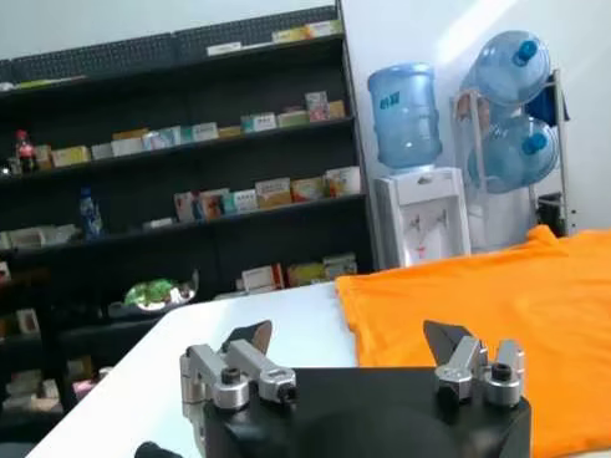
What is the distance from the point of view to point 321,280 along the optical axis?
6.042ft

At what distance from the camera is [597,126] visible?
188.0 centimetres

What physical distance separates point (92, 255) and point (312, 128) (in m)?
1.217

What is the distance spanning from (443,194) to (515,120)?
0.476 m

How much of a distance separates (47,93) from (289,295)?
1.633 m

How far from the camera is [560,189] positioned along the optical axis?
1929 mm

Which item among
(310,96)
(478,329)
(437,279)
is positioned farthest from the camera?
(310,96)

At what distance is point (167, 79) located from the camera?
1765 millimetres

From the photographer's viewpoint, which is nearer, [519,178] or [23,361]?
[519,178]

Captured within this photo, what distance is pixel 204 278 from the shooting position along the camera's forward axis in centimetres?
202.0

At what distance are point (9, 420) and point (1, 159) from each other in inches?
45.56

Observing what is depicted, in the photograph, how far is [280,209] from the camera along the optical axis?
170.6 centimetres

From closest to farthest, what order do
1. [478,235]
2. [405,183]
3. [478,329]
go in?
[478,329] → [405,183] → [478,235]

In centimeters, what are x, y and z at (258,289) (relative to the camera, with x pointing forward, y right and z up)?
(190.3, -21.5, -27.8)

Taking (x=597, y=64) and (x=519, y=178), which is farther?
(x=597, y=64)

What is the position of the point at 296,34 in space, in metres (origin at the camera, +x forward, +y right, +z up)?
(1.627, -0.033, 0.770)

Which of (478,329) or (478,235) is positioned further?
(478,235)

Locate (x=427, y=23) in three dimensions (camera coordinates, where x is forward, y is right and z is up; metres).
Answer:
(1.827, 0.556, 0.937)

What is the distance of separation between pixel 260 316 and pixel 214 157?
4.826 feet

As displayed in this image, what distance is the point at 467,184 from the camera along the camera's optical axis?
179.5cm

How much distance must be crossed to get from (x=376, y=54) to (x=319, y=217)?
2.602 ft

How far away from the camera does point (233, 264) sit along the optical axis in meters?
2.003

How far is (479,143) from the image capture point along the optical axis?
1611mm
